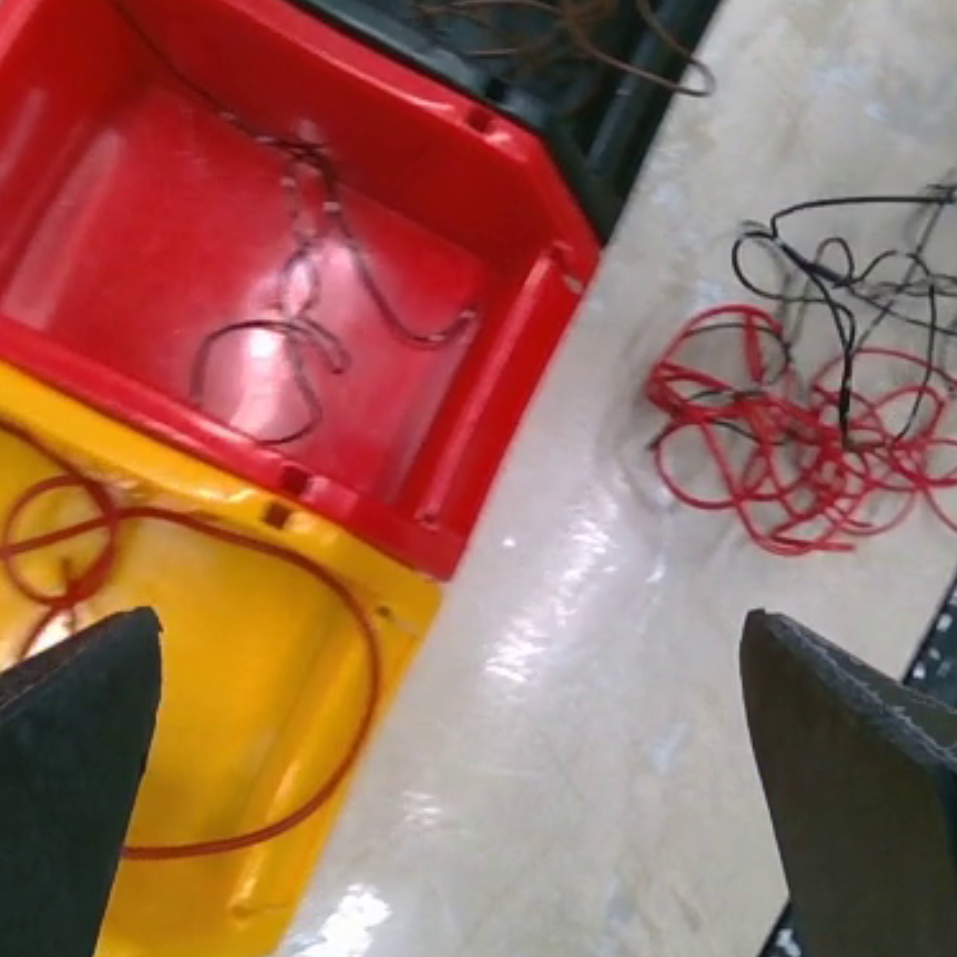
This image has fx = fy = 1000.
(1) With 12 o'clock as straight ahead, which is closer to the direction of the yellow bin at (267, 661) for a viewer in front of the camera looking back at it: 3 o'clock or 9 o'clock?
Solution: 3 o'clock
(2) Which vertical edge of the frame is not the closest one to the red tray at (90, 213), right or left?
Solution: right
